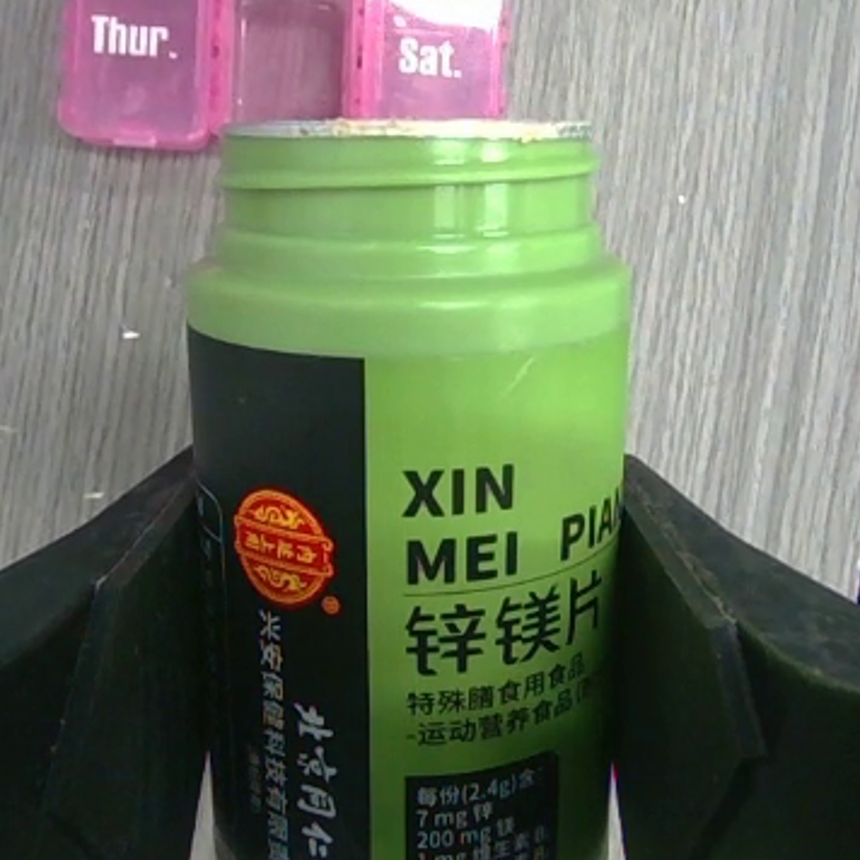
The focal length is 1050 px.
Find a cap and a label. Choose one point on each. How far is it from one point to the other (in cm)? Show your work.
Cap: pixel (436, 22), depth: about 20.6 cm
Label: pixel (407, 479), depth: about 9.5 cm
Gap across the image: about 7.5 cm
Depth gap = 20.6 - 9.5 = 11.1 cm
Straight-line distance = sqrt(gap across the image^2 + depth gap^2) = sqrt(7.5^2 + 11.1^2) = 13.4 cm
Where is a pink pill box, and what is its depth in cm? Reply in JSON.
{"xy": [264, 35], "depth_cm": 20.6}
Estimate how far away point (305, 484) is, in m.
0.098
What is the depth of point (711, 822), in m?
0.030
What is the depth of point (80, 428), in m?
0.220
